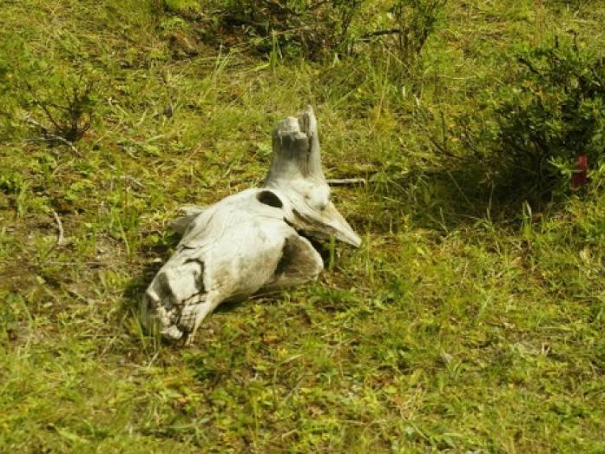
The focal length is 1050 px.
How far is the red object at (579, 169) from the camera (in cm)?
545.7
